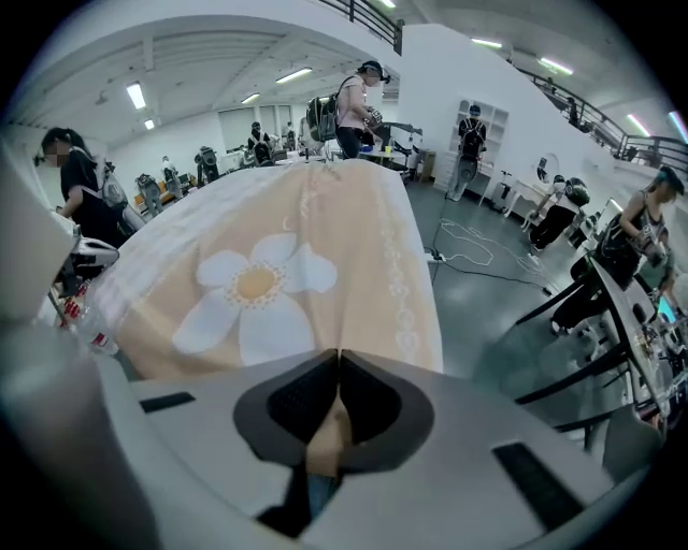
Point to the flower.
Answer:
[258, 285]

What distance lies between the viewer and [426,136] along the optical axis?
2651 millimetres

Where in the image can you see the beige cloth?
(329, 436)

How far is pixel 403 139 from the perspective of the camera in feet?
6.955

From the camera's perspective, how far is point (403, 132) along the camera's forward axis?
2.052 metres
